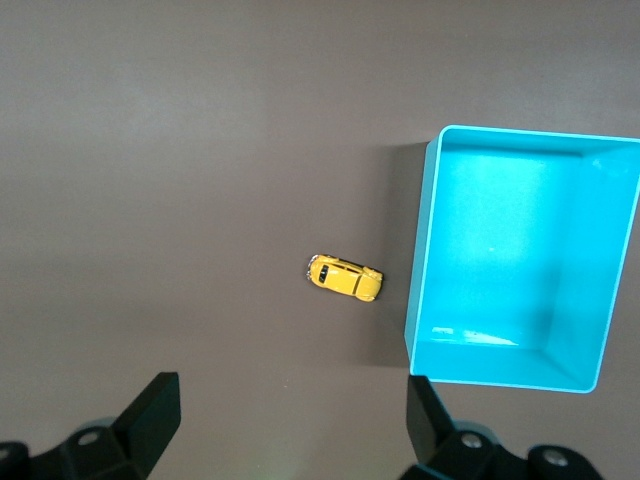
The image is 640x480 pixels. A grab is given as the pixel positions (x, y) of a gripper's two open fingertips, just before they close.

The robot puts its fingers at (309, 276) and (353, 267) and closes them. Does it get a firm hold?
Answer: No

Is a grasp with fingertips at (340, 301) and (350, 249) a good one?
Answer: Yes

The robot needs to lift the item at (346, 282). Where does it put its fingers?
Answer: [[338, 294], [351, 255]]

